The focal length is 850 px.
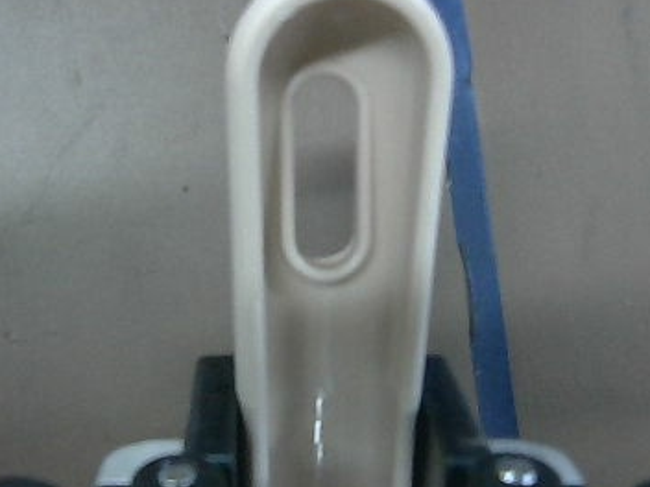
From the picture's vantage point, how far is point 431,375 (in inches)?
5.84

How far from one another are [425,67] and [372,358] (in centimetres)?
5.3

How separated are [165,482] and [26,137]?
14.1cm

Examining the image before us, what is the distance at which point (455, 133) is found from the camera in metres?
0.232

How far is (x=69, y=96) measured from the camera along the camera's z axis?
22.2 cm

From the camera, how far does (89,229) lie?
223 millimetres

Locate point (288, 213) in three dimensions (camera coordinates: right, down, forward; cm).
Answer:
(-0.6, -0.5, 14.6)

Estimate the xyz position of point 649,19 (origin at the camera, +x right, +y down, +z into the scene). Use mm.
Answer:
(88, -61, 238)

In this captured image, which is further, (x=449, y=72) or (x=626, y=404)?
(x=626, y=404)

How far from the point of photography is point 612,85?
237 millimetres

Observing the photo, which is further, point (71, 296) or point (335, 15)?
point (71, 296)

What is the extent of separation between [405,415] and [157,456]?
4.7 cm

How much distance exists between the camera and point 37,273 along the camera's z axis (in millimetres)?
221

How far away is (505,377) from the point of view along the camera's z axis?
0.235 m

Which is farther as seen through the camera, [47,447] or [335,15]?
[47,447]

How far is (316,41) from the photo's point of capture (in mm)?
129

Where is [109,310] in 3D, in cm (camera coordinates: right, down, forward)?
(-5.7, 1.8, 22.3)

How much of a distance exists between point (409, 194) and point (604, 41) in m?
0.129

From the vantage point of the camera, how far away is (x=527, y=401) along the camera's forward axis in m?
0.235

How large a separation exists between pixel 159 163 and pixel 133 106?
17 millimetres

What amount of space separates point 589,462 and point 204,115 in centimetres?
13.9
